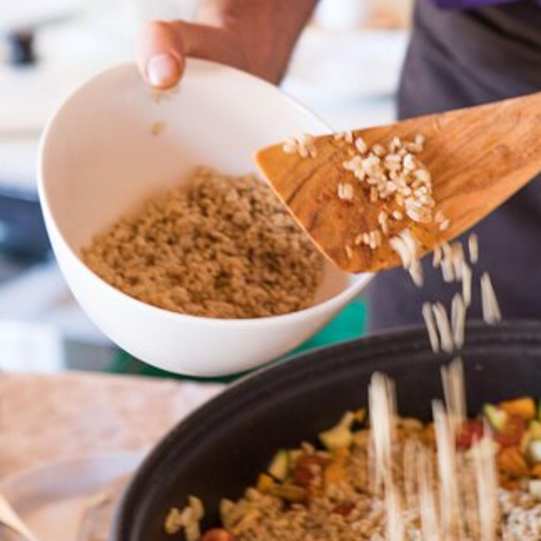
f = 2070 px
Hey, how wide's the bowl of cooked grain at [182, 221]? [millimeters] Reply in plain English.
For the bowl of cooked grain at [182, 221], the width is 181 mm.

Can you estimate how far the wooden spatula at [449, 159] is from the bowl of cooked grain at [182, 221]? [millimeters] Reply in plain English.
The distance separating the bowl of cooked grain at [182, 221] and the wooden spatula at [449, 159] is roughly 151 mm.

